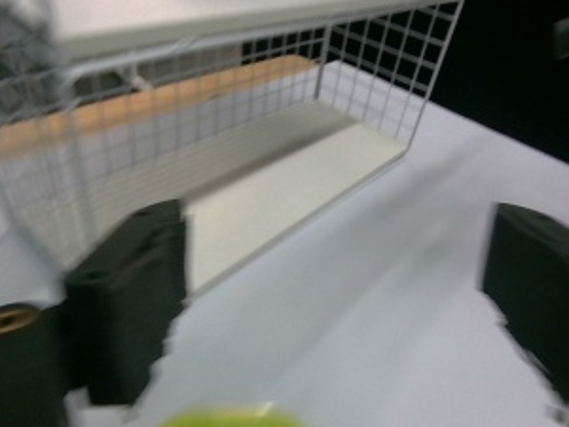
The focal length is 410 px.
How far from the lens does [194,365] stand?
27.4cm

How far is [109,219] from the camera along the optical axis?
1.131ft

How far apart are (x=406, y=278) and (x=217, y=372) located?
18.1cm

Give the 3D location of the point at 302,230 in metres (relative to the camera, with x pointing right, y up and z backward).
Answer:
(0.017, -0.016, -0.387)

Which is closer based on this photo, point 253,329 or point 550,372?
point 550,372

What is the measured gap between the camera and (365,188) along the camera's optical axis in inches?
17.80

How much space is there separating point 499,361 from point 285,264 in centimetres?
18.3

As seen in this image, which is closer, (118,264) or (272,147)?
(118,264)

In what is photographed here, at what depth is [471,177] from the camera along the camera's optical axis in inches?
19.71

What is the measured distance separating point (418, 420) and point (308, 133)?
33.3cm

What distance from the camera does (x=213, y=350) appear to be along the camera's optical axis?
0.931ft

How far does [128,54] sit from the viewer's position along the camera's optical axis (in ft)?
0.556

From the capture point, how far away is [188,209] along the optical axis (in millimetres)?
368

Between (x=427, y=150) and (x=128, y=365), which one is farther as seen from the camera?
(x=427, y=150)

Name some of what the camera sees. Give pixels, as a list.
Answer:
- rack (27, 135)

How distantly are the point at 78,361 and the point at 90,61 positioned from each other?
0.133m

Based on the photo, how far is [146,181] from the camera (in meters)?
0.390

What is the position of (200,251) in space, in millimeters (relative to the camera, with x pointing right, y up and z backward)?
(-67, -30, -333)
